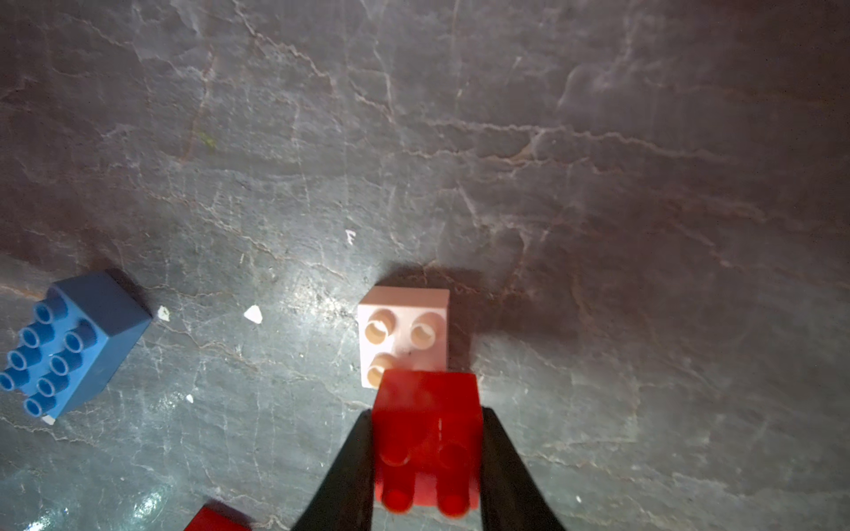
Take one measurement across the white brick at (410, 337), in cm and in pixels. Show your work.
Actual size ≈ 3.1 cm
Edge pixels: (359, 336), (447, 339)
Size in the image = √((447 - 359)² + (339 - 336)²) = 88 px
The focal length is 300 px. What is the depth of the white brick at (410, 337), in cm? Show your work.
Depth = focal length · actual size / size in the image = 300 · 3.1 / 88 = 10.6 cm
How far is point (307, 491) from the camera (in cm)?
15.6
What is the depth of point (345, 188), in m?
0.12
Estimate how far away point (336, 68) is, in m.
0.11
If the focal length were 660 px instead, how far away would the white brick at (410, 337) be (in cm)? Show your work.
Depth = focal length · actual size / size in the image = 660 · 3.1 / 88 = 23.2 cm
